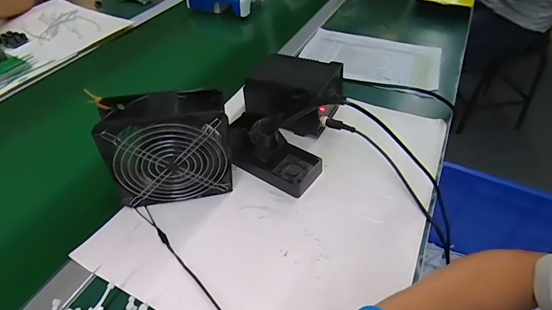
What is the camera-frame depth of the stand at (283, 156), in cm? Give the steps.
Edge pixels: (230, 124), (311, 183)
Actual size across the view ≈ 15.4 cm
Apparent size = √((311 - 230)² + (183 - 124)²) = 100 px
Focal length ≈ 340 px
Distance from the camera = focal length × actual size / apparent size = 340 × 15.4 / 100 = 52.4 cm
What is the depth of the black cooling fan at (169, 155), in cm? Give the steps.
Edge pixels: (91, 133), (228, 134)
Actual size across the view ≈ 18.3 cm
Apparent size = √((228 - 91)² + (134 - 133)²) = 137 px
Distance from the camera = focal length × actual size / apparent size = 340 × 18.3 / 137 = 45.4 cm
